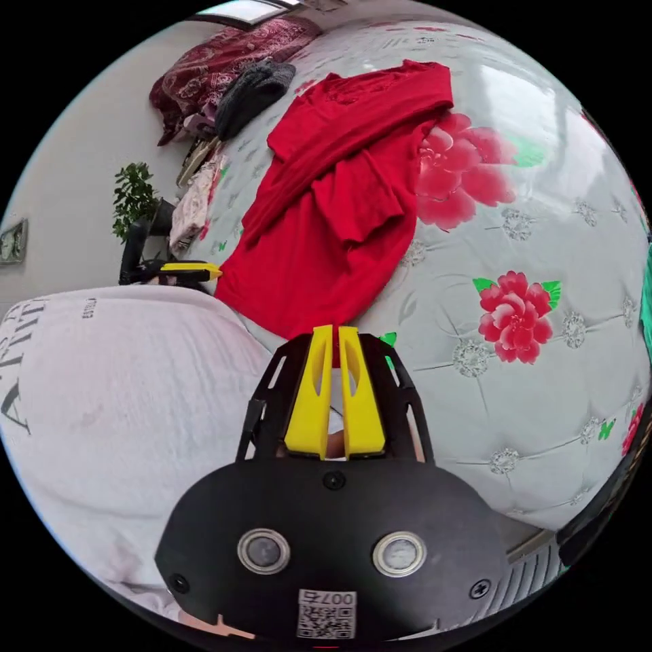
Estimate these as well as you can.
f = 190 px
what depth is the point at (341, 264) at 20 centimeters
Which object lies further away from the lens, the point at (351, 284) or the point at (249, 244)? the point at (249, 244)
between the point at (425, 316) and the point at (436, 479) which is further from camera the point at (425, 316)
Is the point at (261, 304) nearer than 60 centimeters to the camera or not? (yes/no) yes
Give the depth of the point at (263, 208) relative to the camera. 27 centimeters
